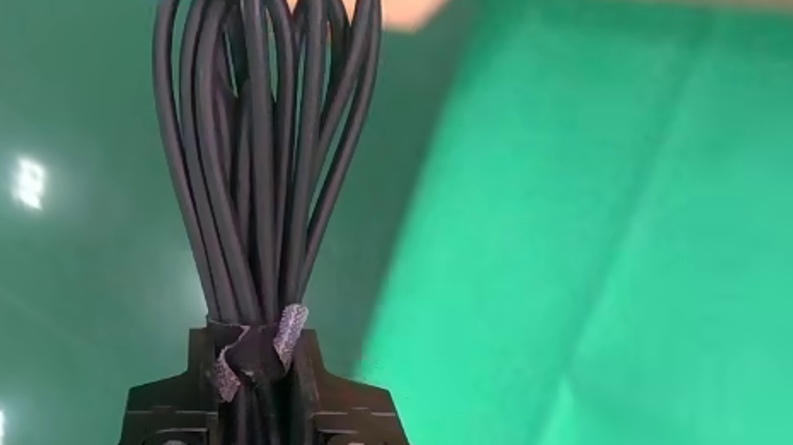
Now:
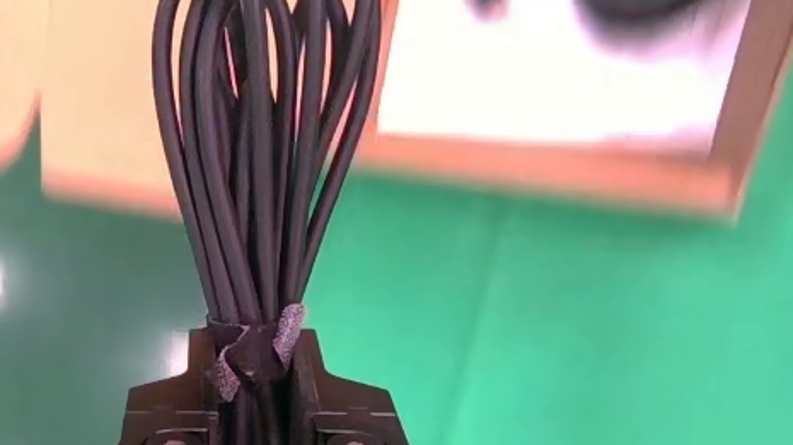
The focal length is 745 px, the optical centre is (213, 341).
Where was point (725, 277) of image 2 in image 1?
out of view
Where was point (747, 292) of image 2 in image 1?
out of view
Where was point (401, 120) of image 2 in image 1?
out of view
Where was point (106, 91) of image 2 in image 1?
out of view
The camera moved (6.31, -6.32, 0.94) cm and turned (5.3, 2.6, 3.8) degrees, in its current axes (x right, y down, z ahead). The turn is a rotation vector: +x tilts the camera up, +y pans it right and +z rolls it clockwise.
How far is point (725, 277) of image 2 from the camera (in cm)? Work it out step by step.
Same point in image 1: out of view, so can't triangulate
Estimated depth ≈ 29.1 cm
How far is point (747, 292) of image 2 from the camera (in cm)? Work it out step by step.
Same point in image 1: out of view, so can't triangulate
Estimated depth ≈ 28.8 cm
